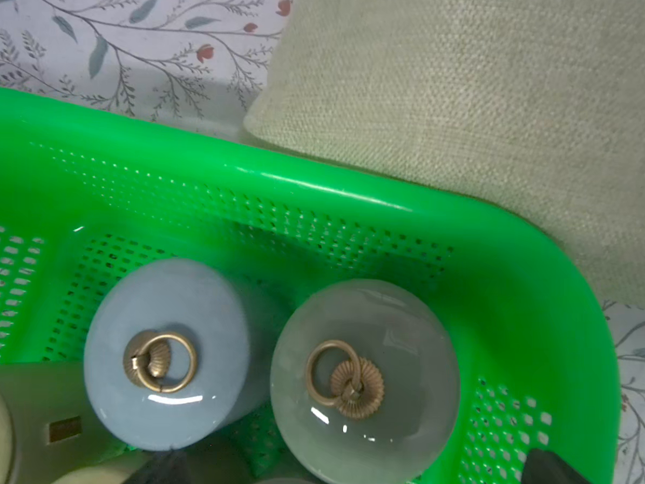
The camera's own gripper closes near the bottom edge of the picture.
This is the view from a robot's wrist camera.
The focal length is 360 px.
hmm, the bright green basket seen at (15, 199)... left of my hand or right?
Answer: Left
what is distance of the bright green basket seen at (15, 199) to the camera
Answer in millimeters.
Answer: 245 millimeters
